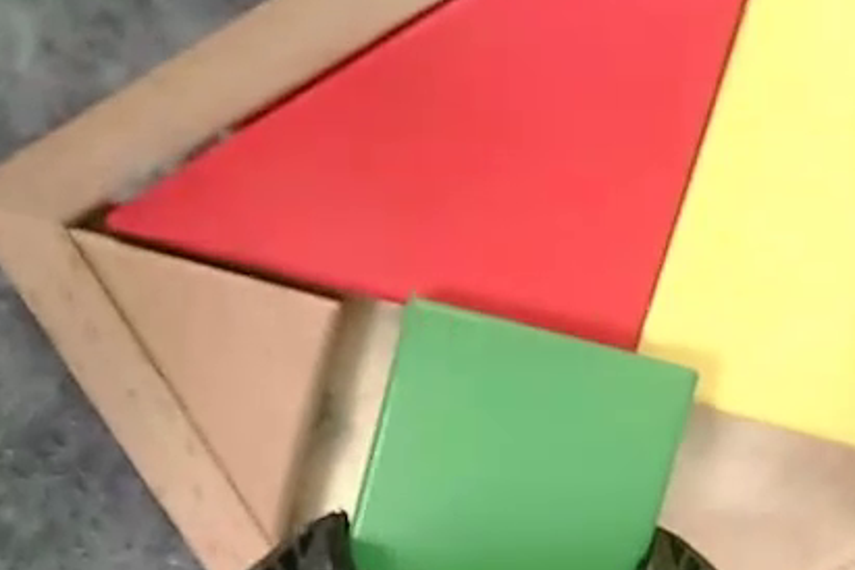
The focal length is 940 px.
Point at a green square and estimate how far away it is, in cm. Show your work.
Position in the image: (521, 467)
Endpoints: (373, 437), (659, 512)
Span in pixels = sqrt((659 - 373)**2 + (512 - 437)**2) = 296 px
Physical span ~ 3.7 cm
Distance = focal length * physical span / span in pixels = 940 * 3.7 / 296 = 11.8 cm
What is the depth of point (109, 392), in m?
0.122
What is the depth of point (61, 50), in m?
0.120
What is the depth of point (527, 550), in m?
0.117
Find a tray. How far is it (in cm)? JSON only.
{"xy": [231, 102], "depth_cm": 11.9}
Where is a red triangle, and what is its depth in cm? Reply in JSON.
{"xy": [483, 140], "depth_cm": 11.8}
